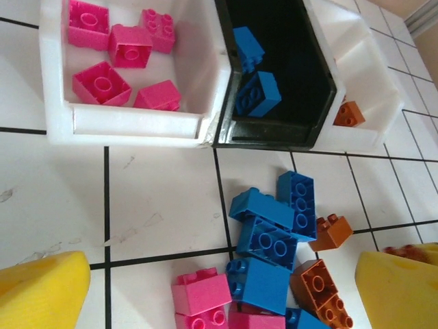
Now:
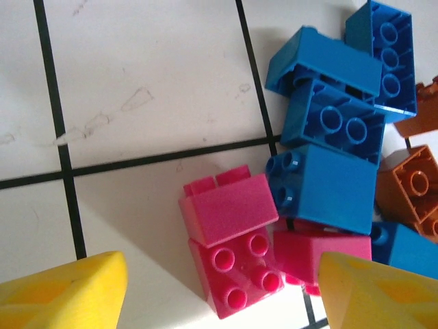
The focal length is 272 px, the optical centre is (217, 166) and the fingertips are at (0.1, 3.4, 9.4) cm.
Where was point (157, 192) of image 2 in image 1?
[158, 280]
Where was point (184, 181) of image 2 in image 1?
[175, 274]
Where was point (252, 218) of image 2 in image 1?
[216, 300]
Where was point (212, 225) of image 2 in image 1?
[193, 303]
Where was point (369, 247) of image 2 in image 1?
[284, 324]
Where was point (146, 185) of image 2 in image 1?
[153, 275]
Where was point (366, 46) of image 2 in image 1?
[287, 196]
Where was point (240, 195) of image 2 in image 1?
[210, 286]
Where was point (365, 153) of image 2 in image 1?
[285, 263]
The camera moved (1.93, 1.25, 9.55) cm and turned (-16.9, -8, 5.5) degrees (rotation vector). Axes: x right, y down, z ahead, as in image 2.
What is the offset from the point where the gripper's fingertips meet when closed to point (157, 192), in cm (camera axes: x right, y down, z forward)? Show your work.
Match in image 1: (158, 280)
Lens distortion: small
Corrected for the turn = (158, 280) rotated by (16.9, 8, -5.5) degrees = (206, 196)
Parallax in x = 206 - 157 = 49 px
Pixels from centre = 206 - 217 = -11 px
Depth = (focal length * move right - pixels from centre * move ahead) / parallax = (272 * 1.93 - (-11) * 9.55) / 49 = (524.96 - (-105.05)) / 49 = 630.01 / 49 = 12.9 cm
Right of the camera = (x - centre x) * depth / focal length = (157 - 217) * 12.9 / 272 = -2.8 cm
Down from the camera = (y - centre y) * depth / focal length = (192 - 166) * 12.9 / 272 = 1.2 cm
From the fingertips = (right, down, depth) - fingertips = (-2.8, 1.2, 12.9) - (0.1, 3.4, 9.4) = (-2.9, -2.2, 3.5) cm
Would the fingertips close on that exact spot? no
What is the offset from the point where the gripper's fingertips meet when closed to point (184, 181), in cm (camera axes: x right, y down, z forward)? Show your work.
Match in image 1: (175, 274)
Lens distortion: small
Corrected for the turn = (175, 274) rotated by (16.9, 8, -5.5) degrees = (221, 190)
Parallax in x = 221 - 184 = 37 px
Pixels from centre = 221 - 217 = 4 px
Depth = (focal length * move right - pixels from centre * move ahead) / parallax = (272 * 1.93 - 4 * 9.55) / 37 = (524.96 - 38.2) / 37 = 486.76 / 37 = 13.2 cm
Right of the camera = (x - centre x) * depth / focal length = (184 - 217) * 13.2 / 272 = -1.6 cm
Down from the camera = (y - centre y) * depth / focal length = (181 - 166) * 13.2 / 272 = 0.7 cm
From the fingertips = (right, down, depth) - fingertips = (-1.6, 0.7, 13.2) - (0.1, 3.4, 9.4) = (-1.7, -2.7, 3.8) cm
Would the fingertips close on that exact spot? no
